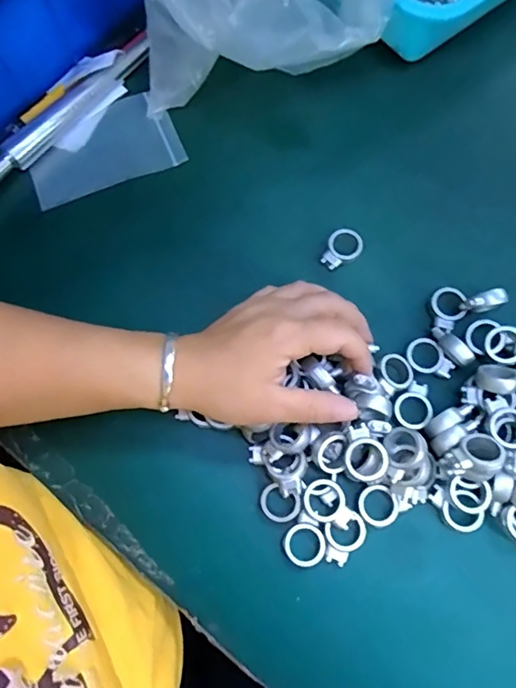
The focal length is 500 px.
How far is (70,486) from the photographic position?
34.1 centimetres

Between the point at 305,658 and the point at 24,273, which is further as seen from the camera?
the point at 24,273

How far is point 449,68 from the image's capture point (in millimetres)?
433

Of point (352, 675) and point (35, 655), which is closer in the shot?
point (35, 655)

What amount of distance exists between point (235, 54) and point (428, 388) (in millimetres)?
267

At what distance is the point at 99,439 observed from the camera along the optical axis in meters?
0.348

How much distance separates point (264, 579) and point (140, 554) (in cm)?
8.2

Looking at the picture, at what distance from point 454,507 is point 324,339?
14.1 centimetres

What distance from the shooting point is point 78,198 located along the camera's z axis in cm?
40.7

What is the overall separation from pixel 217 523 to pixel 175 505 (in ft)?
0.101

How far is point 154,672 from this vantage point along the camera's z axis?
0.301 meters

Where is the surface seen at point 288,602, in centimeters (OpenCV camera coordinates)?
(2.0, 16.4, 31.5)

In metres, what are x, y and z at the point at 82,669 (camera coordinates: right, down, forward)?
(-0.080, 0.148, 0.226)

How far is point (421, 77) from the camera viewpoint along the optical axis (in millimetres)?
427

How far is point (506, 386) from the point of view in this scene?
0.323 metres

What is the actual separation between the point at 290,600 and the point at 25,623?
0.540ft

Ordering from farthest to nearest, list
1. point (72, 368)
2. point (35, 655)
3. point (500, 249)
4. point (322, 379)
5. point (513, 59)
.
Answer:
point (513, 59), point (500, 249), point (322, 379), point (72, 368), point (35, 655)

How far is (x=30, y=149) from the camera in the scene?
40.8 centimetres

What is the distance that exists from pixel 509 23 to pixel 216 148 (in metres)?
0.287

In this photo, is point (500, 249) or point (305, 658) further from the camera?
point (500, 249)

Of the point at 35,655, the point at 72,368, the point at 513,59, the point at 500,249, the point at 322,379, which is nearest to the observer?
the point at 35,655

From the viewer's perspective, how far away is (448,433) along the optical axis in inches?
12.73

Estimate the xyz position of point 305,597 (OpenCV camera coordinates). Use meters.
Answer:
(0.030, 0.162, 0.316)
